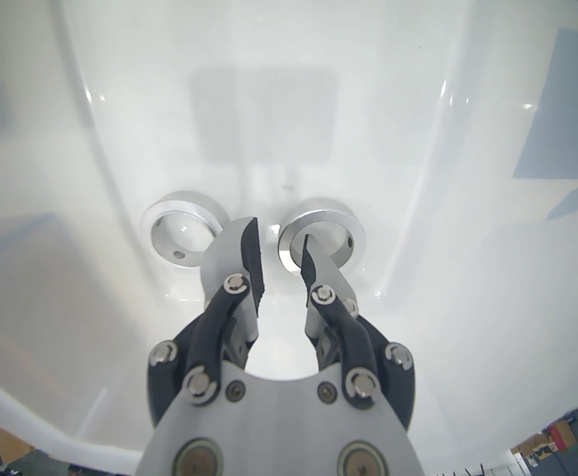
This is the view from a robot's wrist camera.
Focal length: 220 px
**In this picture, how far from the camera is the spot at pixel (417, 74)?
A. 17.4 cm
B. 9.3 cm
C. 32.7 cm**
B.

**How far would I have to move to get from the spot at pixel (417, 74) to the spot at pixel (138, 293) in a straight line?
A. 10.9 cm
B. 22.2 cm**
B.

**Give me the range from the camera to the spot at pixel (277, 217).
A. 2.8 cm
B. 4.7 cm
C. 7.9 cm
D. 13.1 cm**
D.

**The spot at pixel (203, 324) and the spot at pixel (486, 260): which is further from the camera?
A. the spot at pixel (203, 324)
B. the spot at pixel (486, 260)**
B.

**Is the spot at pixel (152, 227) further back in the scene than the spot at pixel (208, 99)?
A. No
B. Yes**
B.

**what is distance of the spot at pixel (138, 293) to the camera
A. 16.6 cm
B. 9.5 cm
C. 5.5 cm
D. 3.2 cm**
A.

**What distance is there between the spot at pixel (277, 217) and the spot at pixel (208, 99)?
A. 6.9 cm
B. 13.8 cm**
A.

